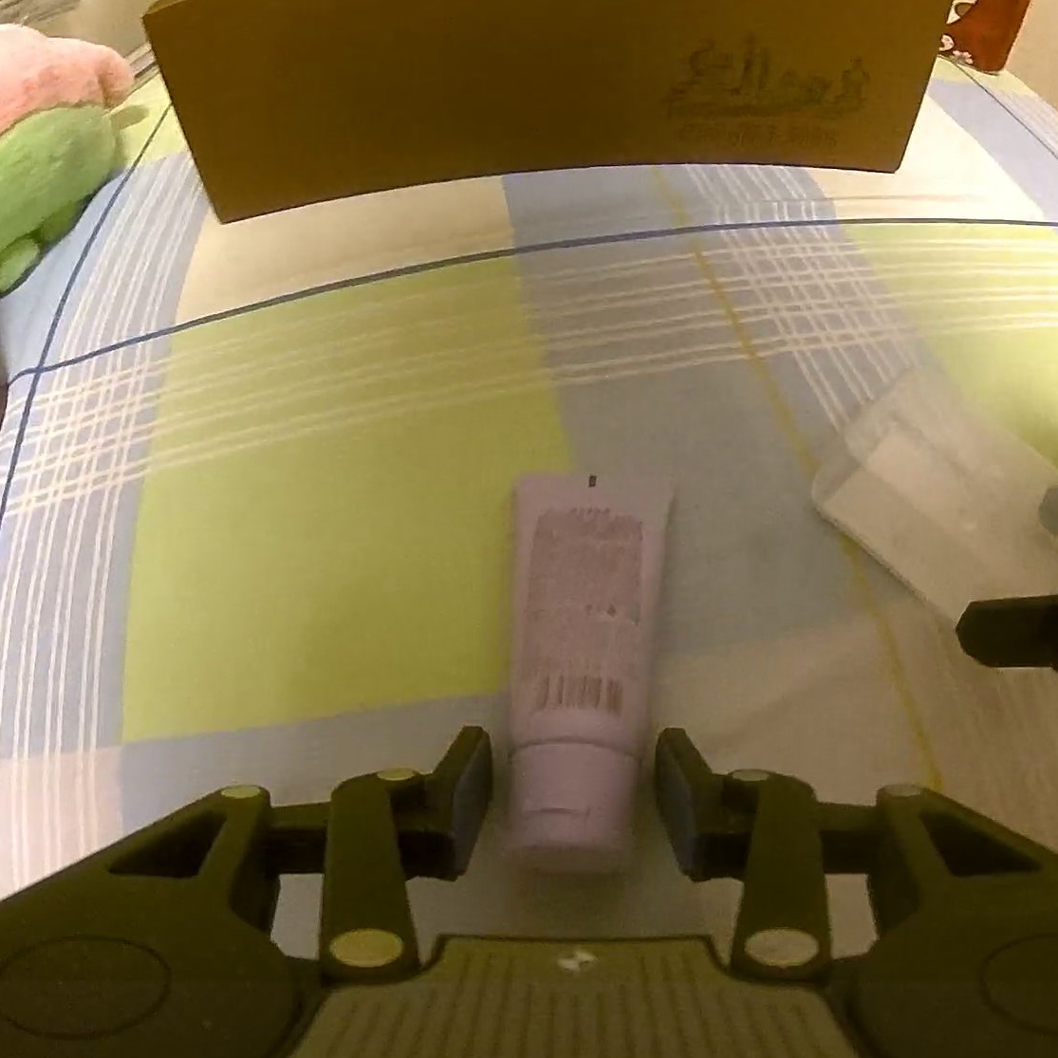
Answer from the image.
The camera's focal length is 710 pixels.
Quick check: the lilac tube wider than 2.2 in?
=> no
